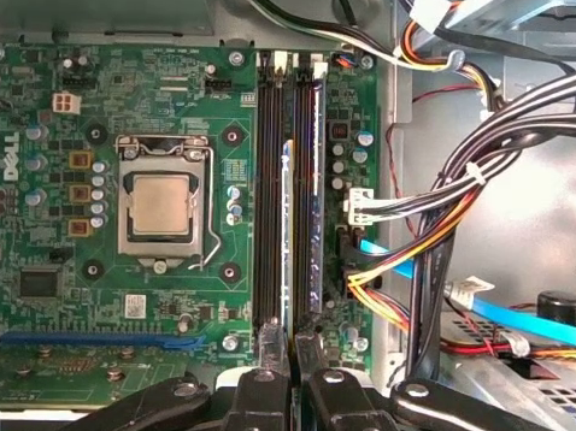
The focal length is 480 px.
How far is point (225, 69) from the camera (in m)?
0.268
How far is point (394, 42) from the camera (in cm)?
27.5
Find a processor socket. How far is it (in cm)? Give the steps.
Location: (163, 169)
Edges: (164, 136), (164, 260)
Apparent span = 260 − 136 = 124 px
Physical span ≈ 6.8 cm
Depth = focal length × physical span ÷ apparent span = 480 × 6.8 ÷ 124 = 26.3 cm
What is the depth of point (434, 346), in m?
0.207
